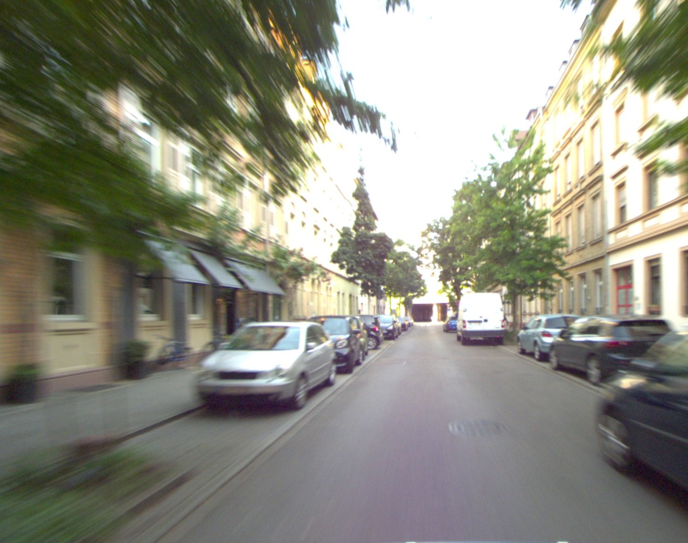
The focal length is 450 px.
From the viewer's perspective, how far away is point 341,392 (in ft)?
32.2

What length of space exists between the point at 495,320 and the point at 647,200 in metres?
7.81

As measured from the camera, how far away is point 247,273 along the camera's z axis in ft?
56.2

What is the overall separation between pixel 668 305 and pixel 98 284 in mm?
16345

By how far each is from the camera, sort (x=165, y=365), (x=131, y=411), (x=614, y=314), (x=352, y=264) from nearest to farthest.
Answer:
(x=131, y=411)
(x=165, y=365)
(x=614, y=314)
(x=352, y=264)

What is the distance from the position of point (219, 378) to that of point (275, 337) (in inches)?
59.8

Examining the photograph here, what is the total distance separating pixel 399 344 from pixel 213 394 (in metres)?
17.3

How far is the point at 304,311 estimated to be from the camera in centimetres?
2563

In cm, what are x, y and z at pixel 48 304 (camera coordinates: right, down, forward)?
(-500, 64, 862)

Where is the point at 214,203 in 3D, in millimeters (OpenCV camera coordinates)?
(-1681, -888, 6554)

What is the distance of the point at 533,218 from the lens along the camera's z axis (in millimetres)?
21276

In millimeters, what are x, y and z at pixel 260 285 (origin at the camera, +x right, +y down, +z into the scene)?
(-2930, 573, 17171)

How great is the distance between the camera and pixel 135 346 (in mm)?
10755

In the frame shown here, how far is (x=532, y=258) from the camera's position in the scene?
67.1 ft

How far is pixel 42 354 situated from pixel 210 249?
642 centimetres

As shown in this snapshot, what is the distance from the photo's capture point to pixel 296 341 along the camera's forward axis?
350 inches

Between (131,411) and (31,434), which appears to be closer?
(31,434)

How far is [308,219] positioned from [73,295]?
17835 mm

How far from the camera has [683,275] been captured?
1296 cm

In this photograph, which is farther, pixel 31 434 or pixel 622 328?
pixel 622 328

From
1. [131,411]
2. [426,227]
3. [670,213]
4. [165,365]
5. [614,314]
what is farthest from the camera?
[426,227]

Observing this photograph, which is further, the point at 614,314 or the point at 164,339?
the point at 614,314

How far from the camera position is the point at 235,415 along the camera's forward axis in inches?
304
